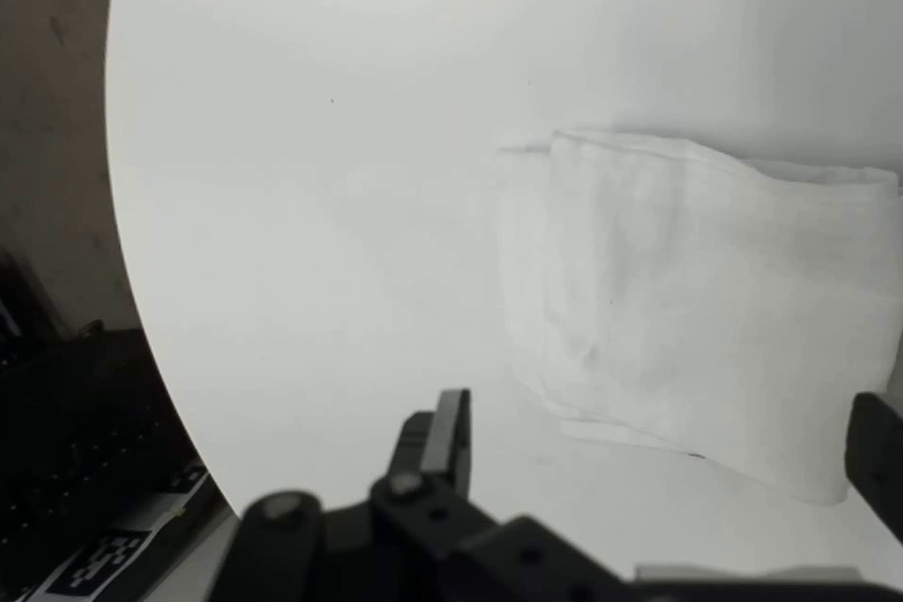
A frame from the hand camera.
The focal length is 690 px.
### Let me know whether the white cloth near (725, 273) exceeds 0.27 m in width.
No.

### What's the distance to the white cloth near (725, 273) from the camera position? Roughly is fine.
11 in.

